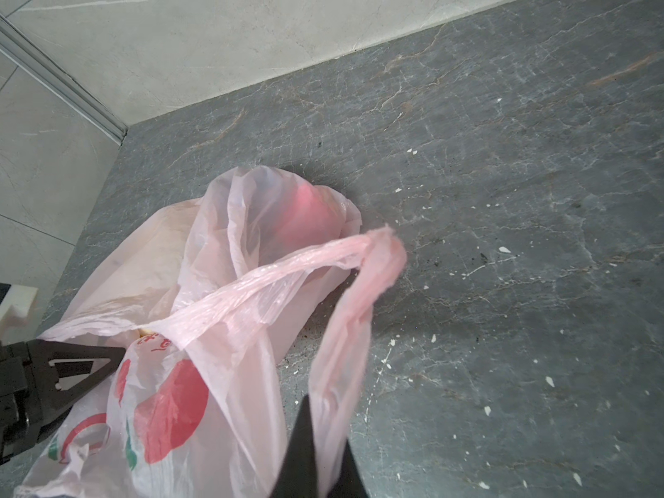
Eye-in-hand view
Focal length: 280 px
Prompt: Need the farther of pixel (463, 109) and pixel (19, 370) from the camera. Reply in plain English.
Response: Measured from the camera, the farther of pixel (463, 109) and pixel (19, 370) is pixel (463, 109).

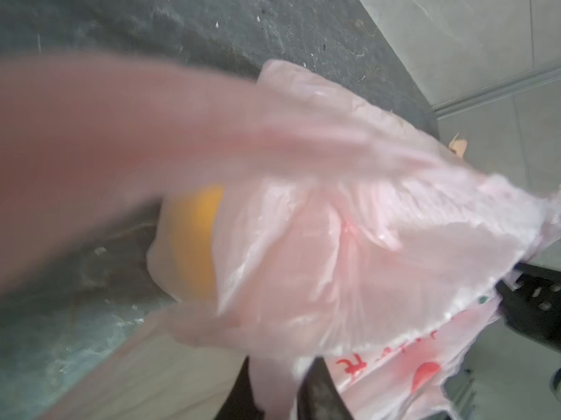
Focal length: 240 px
Prompt: Need the farther of pixel (143, 255) and pixel (542, 58) from the camera. Reply in plain English.
Response: Measured from the camera, the farther of pixel (143, 255) and pixel (542, 58) is pixel (542, 58).

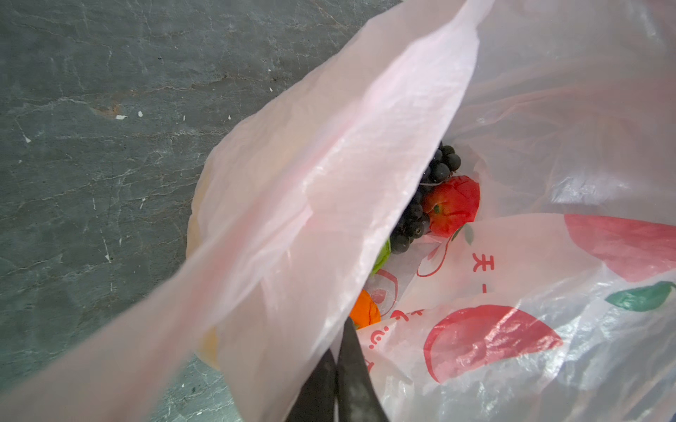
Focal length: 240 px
Prompt: Need the farther of pixel (169, 41) and pixel (94, 373) from the camera. Reply in plain English.
Response: Measured from the camera, the farther of pixel (169, 41) and pixel (94, 373) is pixel (169, 41).

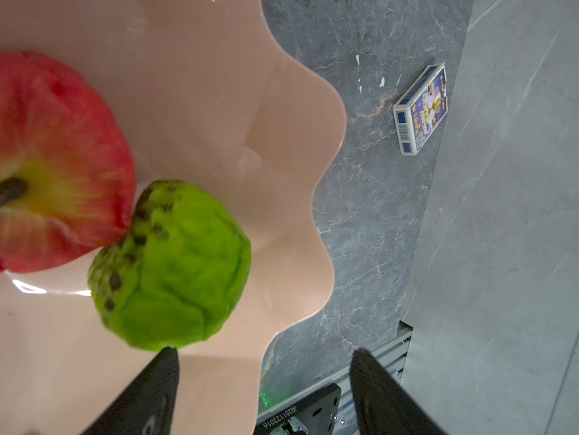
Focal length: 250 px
Prompt: Need the farther of pixel (202, 24) and pixel (213, 145) from the camera. Reply in plain English.
Response: Measured from the camera, the farther of pixel (202, 24) and pixel (213, 145) is pixel (213, 145).

